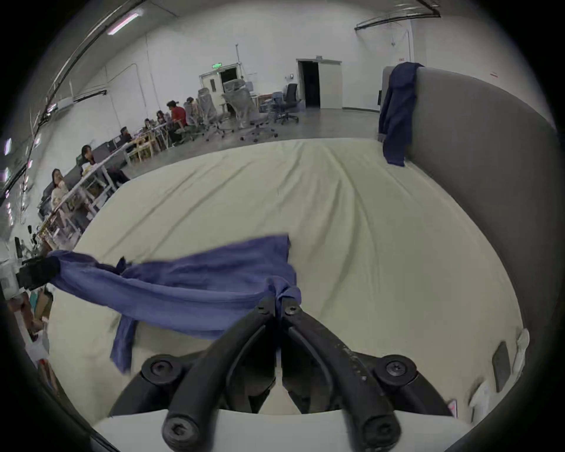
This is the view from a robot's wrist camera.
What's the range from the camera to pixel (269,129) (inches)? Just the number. 112.1
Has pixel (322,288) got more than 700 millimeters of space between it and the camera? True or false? false
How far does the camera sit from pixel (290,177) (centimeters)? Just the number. 57.5
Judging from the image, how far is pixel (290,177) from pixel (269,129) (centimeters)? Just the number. 283.2
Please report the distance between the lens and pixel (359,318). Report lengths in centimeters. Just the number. 23.8
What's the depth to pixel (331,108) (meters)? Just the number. 5.492
